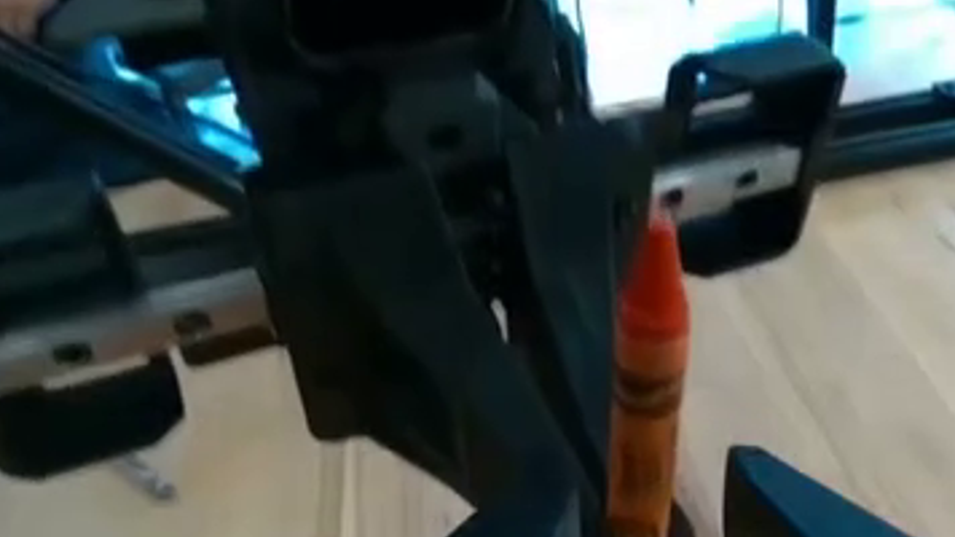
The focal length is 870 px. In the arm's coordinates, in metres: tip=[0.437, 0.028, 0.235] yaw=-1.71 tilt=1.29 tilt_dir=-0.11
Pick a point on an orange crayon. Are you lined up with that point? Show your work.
Orange crayon: pixel (655, 296)
Where the gripper would land if it went straight down: (665, 480)
Offset right in the picture ≈ 0.001 m
Offset up in the picture ≈ 0.002 m
Picture right, in the arm's axes = (cos(yaw), sin(yaw)) = (cos(-1.71), sin(-1.71)) = (-0.139, -0.990)
Picture up, in the arm's axes = (-sin(yaw), cos(yaw)) = (0.990, -0.139)
Move = offset right × picture right + offset up × picture up = 0.001 × (-0.139, -0.990) + 0.002 × (0.990, -0.139) = (0.002, -0.001) m
New position = tip + move = (0.437, 0.028) + (0.002, -0.001) = (0.439, 0.027) m
Length of the move = √(0.002² + (-0.001)²) = 0.002 m
Lined up (within 0.02 m)? 0.002 < 0.02, so yes
